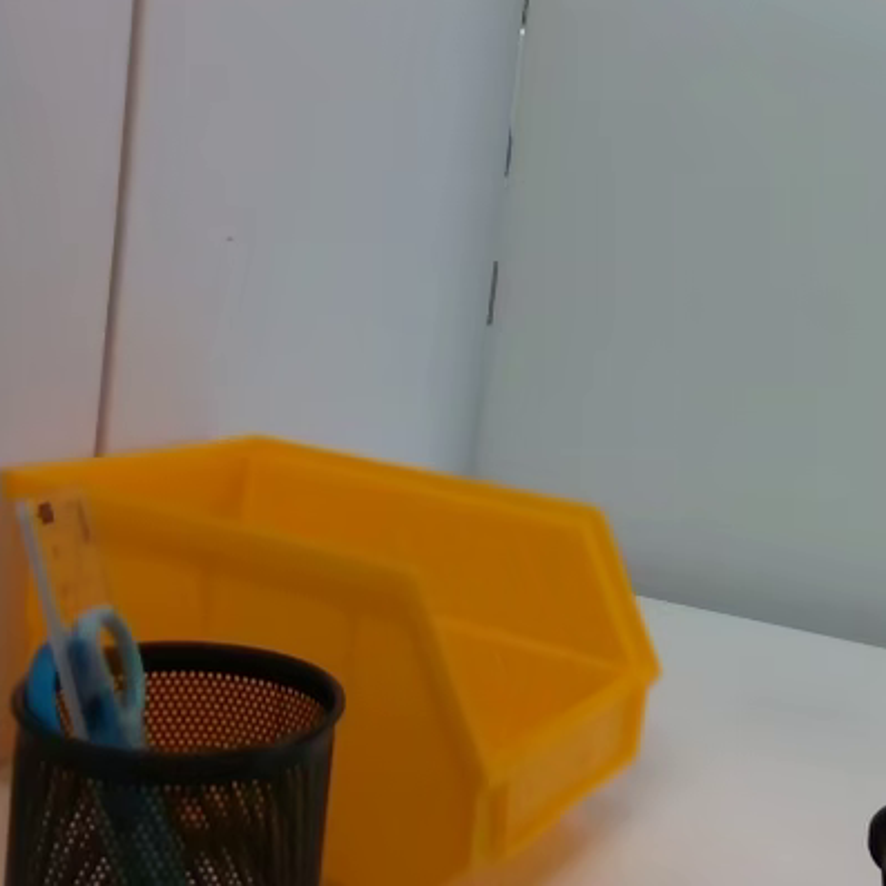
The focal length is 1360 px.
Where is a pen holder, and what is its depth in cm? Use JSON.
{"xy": [222, 797], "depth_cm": 32.2}
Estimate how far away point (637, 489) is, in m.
0.926
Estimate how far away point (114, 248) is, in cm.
57.1
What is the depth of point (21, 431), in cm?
53.3
